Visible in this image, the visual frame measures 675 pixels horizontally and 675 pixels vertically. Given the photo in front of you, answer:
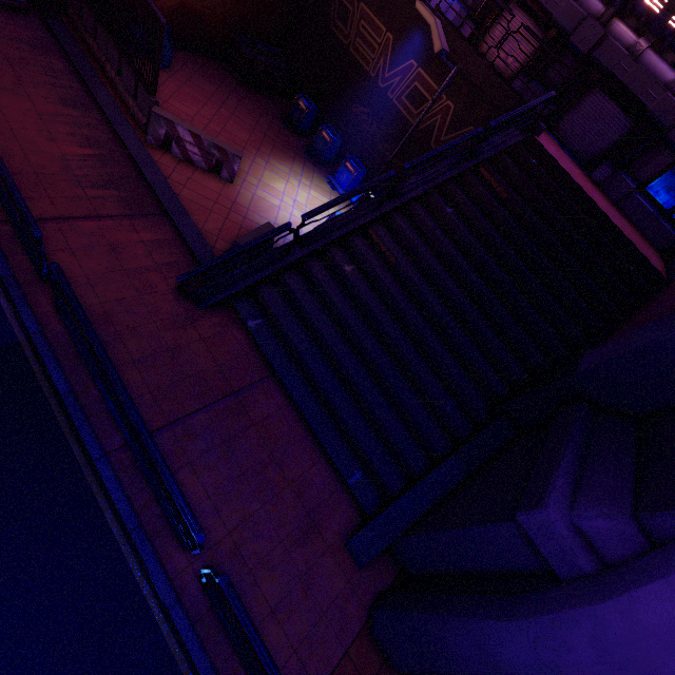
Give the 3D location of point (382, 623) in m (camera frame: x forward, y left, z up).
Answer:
(6.01, -0.80, -5.10)

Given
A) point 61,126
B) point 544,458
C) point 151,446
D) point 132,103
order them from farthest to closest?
point 132,103 > point 61,126 > point 544,458 > point 151,446

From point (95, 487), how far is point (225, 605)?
8.92 ft

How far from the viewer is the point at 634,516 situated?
439 cm

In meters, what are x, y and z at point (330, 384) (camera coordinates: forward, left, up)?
(7.99, 0.16, -1.11)

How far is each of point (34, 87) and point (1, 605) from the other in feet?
36.5

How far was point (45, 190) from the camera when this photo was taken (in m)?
7.27

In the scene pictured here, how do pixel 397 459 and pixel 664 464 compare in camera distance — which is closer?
pixel 664 464

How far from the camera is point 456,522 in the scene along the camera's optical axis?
6031 mm

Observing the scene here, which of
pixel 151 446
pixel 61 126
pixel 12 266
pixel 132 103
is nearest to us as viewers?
pixel 151 446

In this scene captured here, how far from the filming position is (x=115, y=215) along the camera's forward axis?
7.86 m

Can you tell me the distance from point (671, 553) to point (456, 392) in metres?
4.74

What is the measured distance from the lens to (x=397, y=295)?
8.70 meters

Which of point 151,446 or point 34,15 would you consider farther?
point 34,15

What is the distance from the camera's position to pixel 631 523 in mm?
4348

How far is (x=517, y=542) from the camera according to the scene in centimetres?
509

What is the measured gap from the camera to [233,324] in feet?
26.3

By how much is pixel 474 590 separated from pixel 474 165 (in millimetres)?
10452

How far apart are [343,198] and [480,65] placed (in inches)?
317

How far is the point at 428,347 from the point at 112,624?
24.9 feet

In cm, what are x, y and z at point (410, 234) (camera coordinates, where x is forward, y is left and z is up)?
(923, -201, 281)

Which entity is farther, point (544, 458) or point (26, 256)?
point (26, 256)

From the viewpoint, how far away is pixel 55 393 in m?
5.71
